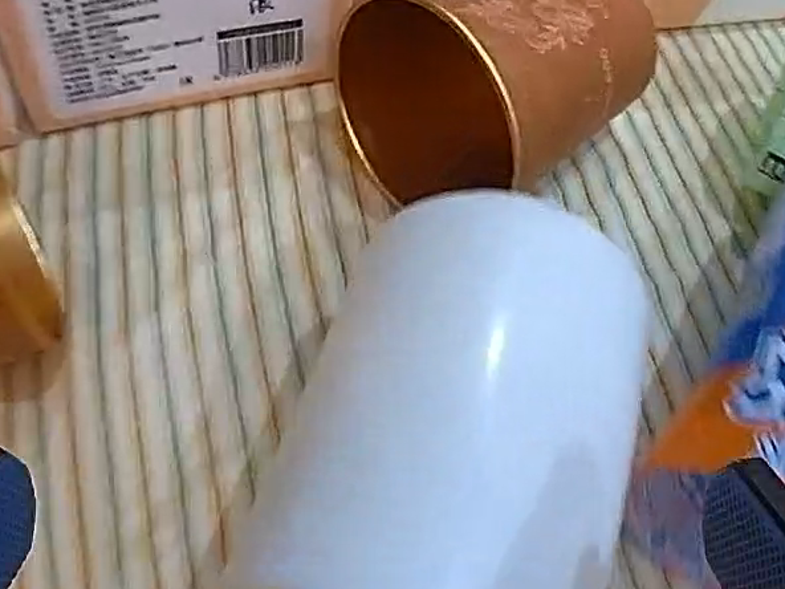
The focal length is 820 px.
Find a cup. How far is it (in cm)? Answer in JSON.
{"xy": [435, 516], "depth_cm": 12.8}
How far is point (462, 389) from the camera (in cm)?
14.3
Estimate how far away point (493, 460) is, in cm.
13.6
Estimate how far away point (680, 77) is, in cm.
30.2
